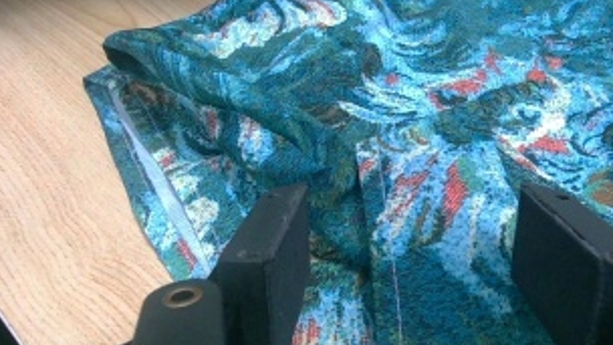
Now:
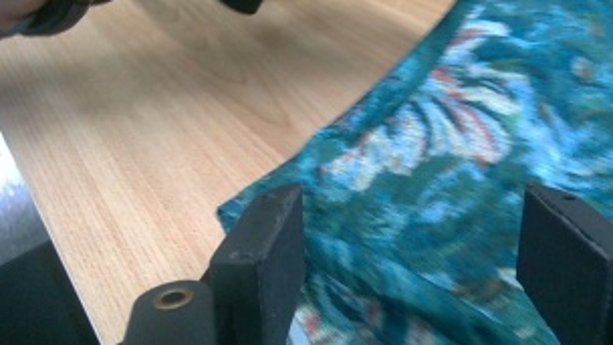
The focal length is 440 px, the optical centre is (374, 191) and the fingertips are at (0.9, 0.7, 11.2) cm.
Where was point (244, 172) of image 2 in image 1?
[88, 67]
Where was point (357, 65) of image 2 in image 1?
out of view
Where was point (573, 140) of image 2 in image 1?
[401, 25]
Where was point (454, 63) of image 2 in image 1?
out of view
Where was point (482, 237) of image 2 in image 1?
[322, 74]
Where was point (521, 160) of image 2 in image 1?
[357, 28]
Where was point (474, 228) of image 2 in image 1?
[315, 68]
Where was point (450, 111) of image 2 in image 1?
[301, 3]
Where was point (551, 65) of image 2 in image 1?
out of view
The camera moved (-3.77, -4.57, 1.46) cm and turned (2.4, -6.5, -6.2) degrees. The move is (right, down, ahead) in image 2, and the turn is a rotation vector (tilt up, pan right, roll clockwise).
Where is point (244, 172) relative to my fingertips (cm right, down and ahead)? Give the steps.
In image 1: (88, 67)
Lens distortion: small
With the camera's turn undone = (88, 67) rotated by (-2.4, 6.5, 6.2) degrees = (170, 68)
Shift in y = 68 − 172 = -104 px
Pixels from centre = 68 − 191 = -123 px
Depth = (focal length × move down − pixels from centre × move ahead) / shift = (440 × (-4.57) − (-123) × 1.46) / (-104) = (-2010.8 − (-179.58)) / (-104) = -1831.22 / (-104) = 17.6 cm
Right of the camera = (x − centre x) × depth / focal length = (244 − 374) × 17.6 / 440 = -5.2 cm
Down from the camera = (y − centre y) × depth / focal length = (172 − 191) × 17.6 / 440 = -0.8 cm
From the fingertips = (right, down, depth) − fingertips = (-5.2, -0.8, 17.6) − (0.9, 0.7, 11.2) = (-6.1, -1.5, 6.4) cm
Between the fingers? no
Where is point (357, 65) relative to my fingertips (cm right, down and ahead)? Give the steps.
In image 1: out of view, so can't triangulate
Depth ≈ 22.1 cm
Right of the camera = (x − centre x) × depth / focal length = (357 − 374) × 22.1 / 440 = -0.9 cm
Down from the camera = (y − centre y) × depth / focal length = (65 − 191) × 22.1 / 440 = -6.3 cm
From the fingertips = (right, down, depth) − fingertips = (-0.9, -6.3, 22.1) − (0.9, 0.7, 11.2) = (-1.8, -7.0, 10.9) cm
Between the fingers? no
